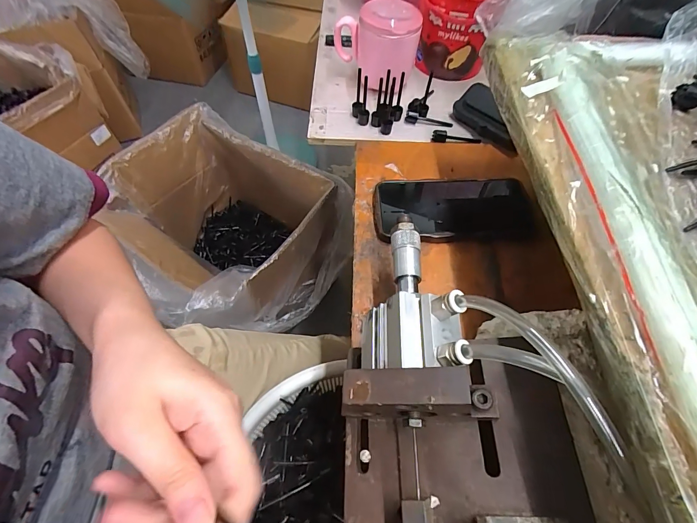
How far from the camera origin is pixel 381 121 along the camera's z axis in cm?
45.1

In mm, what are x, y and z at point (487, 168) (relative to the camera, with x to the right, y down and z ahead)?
(167, -111, 414)

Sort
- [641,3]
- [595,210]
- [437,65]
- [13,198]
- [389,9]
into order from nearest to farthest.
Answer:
[595,210], [13,198], [641,3], [389,9], [437,65]

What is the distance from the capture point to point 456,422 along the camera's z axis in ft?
0.78

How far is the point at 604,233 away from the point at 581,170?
4.9 cm

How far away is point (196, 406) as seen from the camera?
0.17 metres

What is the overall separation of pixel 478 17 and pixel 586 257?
1.221 ft

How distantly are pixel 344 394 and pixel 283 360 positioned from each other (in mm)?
317

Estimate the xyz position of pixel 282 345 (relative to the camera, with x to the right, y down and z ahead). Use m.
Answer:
(-0.099, 0.126, 0.516)

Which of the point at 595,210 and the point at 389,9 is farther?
the point at 389,9

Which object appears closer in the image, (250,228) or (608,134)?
(608,134)

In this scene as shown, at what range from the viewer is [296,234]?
68.6 centimetres

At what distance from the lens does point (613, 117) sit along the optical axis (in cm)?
23.9

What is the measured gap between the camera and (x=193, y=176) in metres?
0.97

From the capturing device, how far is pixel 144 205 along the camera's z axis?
0.89 meters

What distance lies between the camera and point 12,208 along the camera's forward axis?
0.22 m

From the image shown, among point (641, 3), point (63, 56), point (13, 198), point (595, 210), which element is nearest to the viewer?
point (595, 210)

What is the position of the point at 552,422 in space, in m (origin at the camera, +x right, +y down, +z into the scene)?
(0.133, 0.105, 0.225)

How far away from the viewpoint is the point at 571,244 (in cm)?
19.6

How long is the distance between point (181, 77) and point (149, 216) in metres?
1.09

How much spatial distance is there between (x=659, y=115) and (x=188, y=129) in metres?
0.94

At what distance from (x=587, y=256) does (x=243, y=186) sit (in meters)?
1.00
